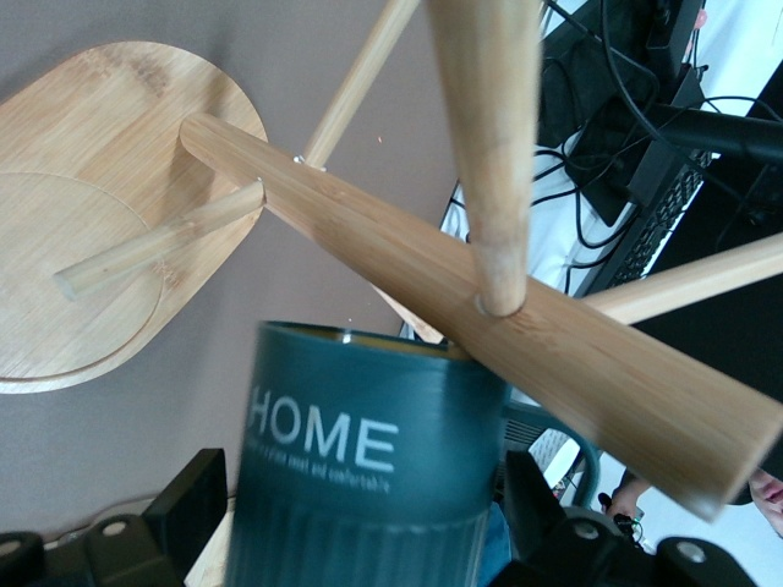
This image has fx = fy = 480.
> Someone directly in front of the camera, looking back at it, wants to face the cutting board at [96, 168]. Should they turn right or left?
(A) left
(B) right
B
> In a per-half count of items, which half's total, right or left, does the cutting board at [96, 168] add to?
(A) left
(B) right
A
